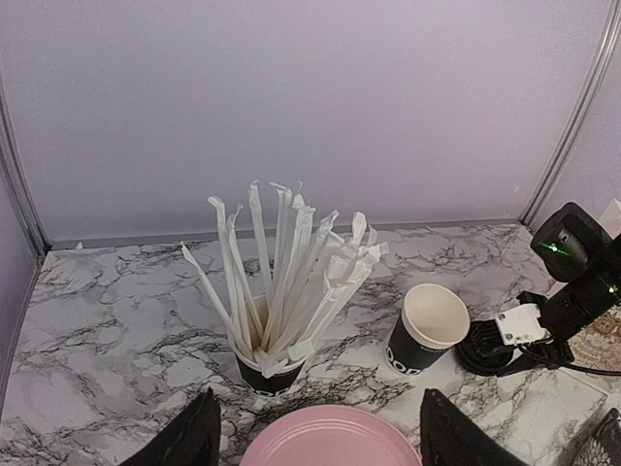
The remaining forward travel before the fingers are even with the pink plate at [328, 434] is 0.141 m.
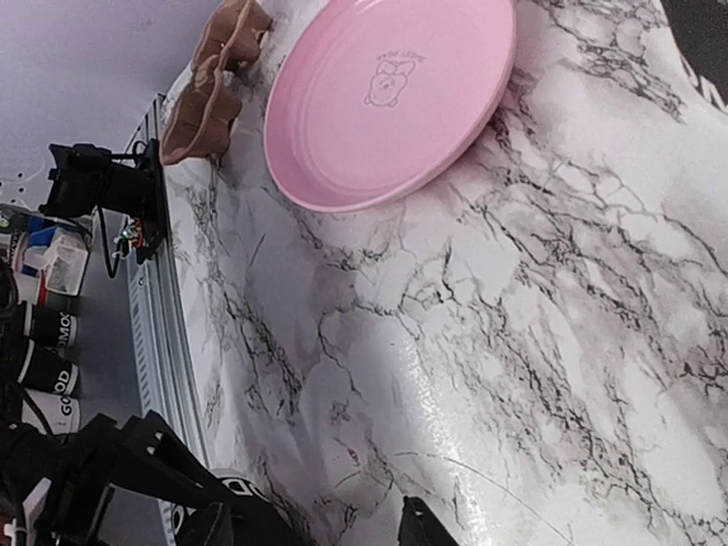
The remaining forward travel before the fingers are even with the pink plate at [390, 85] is 0.232 m.
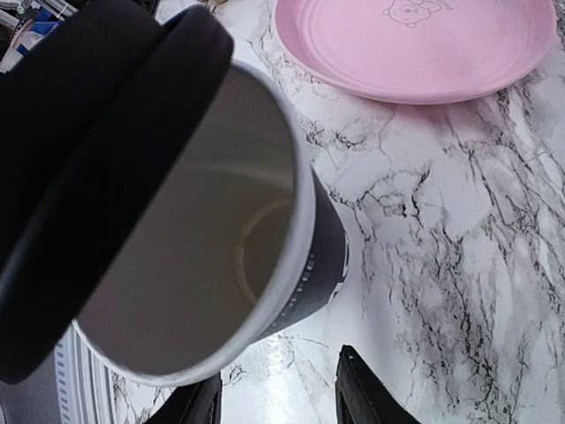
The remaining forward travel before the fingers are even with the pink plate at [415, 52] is 0.126 m.
